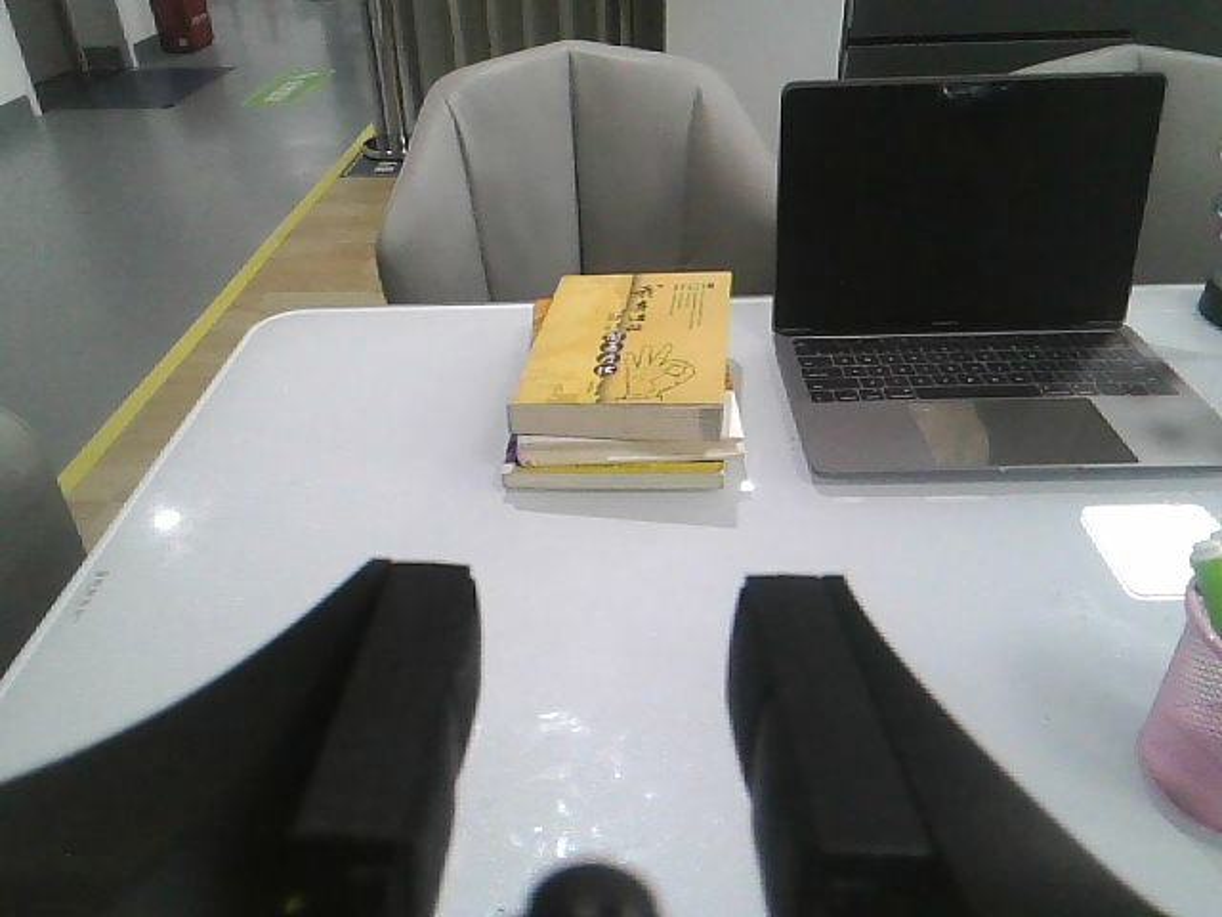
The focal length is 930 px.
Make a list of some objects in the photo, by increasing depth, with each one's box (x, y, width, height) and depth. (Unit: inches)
- yellow book: [508, 271, 223, 170], 26.4 in
- gray armchair: [0, 409, 84, 263], 29.0 in
- silver laptop: [773, 73, 449, 405], 31.0 in
- gray armchair: [1025, 44, 197, 239], 41.0 in
- gray armchair: [376, 42, 399, 262], 43.7 in

